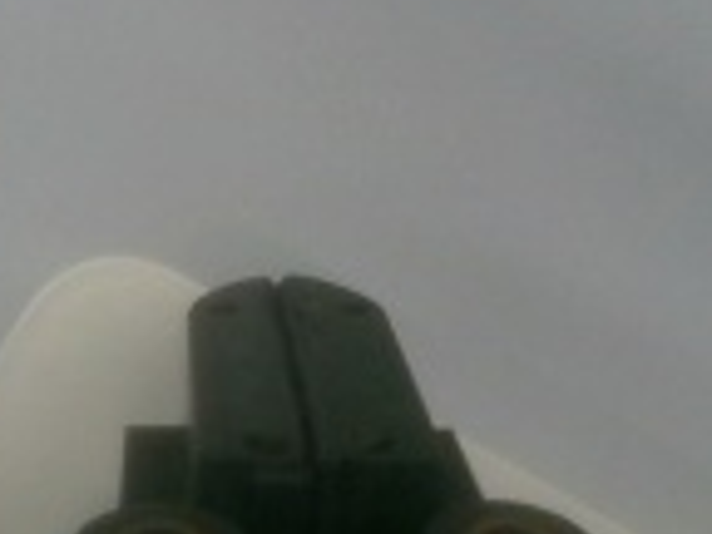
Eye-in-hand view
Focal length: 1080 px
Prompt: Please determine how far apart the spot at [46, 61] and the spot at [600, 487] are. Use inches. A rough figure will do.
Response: Approx. 4 in

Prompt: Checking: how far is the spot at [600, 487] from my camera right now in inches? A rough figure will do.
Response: Approx. 6 in

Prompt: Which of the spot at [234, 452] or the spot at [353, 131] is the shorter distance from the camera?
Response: The spot at [234, 452]

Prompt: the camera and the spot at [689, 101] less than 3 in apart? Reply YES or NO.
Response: NO

